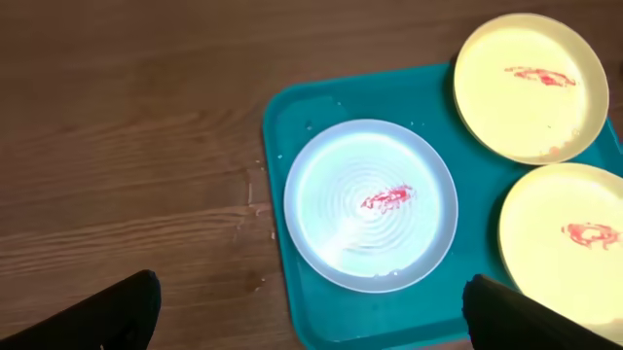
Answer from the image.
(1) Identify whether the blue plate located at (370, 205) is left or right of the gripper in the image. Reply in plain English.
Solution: With respect to the fingers, the blue plate located at (370, 205) is located on the right.
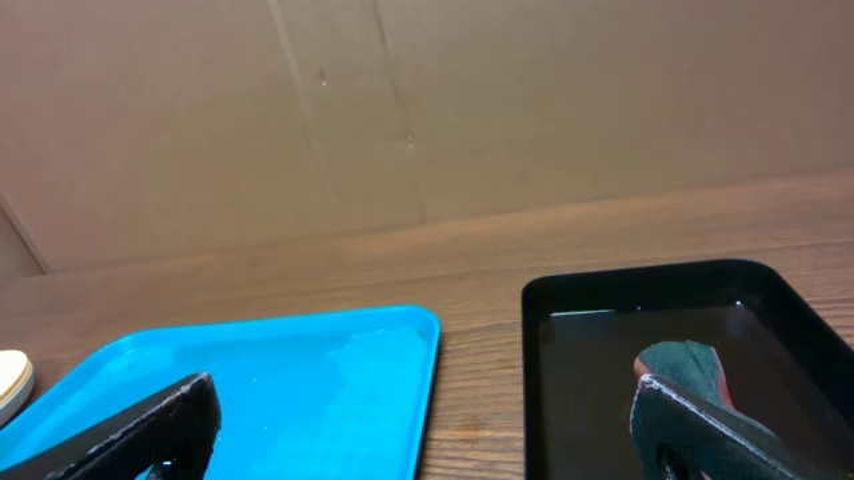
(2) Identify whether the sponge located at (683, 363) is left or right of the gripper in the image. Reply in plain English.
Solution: With respect to the fingers, the sponge located at (683, 363) is located on the right.
